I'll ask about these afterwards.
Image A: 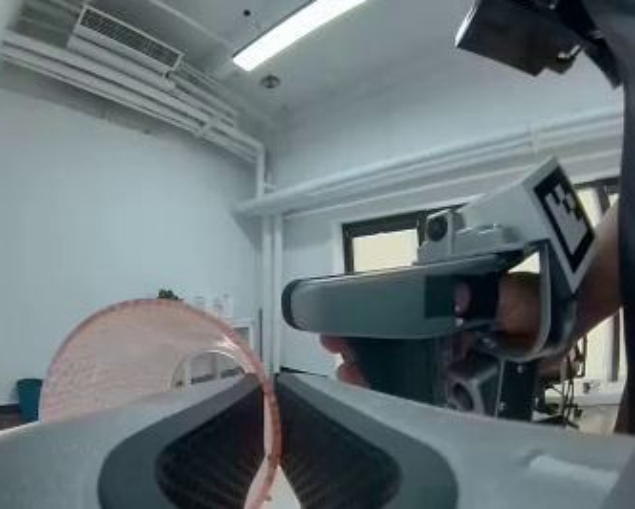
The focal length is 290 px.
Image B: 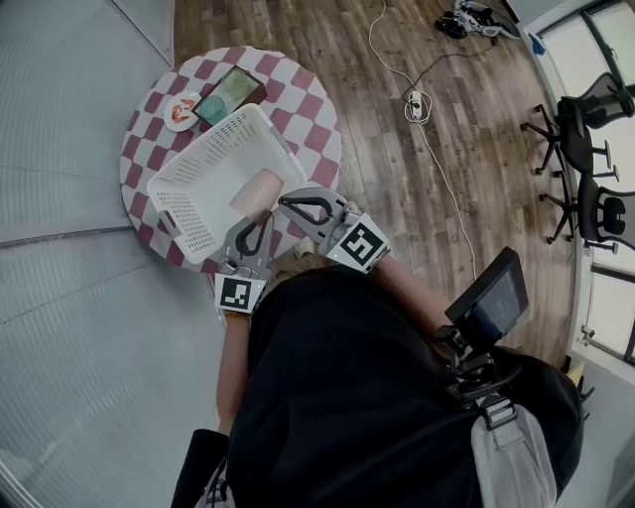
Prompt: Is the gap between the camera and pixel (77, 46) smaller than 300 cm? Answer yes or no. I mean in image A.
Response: Yes

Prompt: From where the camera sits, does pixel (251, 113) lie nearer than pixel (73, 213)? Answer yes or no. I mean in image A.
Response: No

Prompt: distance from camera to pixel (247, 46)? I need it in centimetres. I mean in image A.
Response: 189

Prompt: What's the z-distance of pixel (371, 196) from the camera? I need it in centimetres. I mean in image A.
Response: 314

